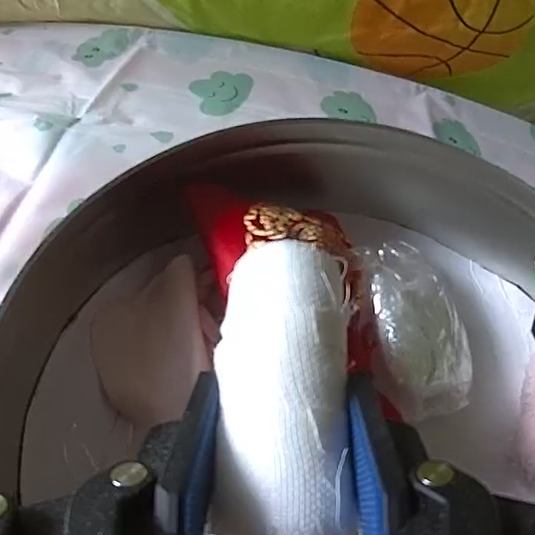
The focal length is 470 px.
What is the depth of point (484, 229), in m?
0.230
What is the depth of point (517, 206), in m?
0.210
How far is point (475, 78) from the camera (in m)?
0.370
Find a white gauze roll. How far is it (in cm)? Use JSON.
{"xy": [285, 485], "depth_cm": 8.8}
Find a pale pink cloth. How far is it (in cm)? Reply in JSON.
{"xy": [149, 337], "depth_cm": 16.9}
